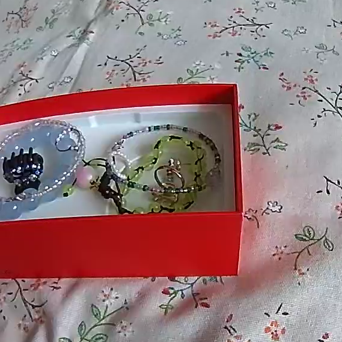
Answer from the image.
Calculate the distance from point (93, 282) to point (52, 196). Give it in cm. 5.2 cm or so.
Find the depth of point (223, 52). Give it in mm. The depth is 308 mm.
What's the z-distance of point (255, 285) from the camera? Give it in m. Roughly 0.177 m.
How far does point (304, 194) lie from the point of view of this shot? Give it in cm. 21.3 cm from the camera.
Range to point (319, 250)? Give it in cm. Somewhere near 18.3 cm.
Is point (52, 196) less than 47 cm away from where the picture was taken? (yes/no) Yes
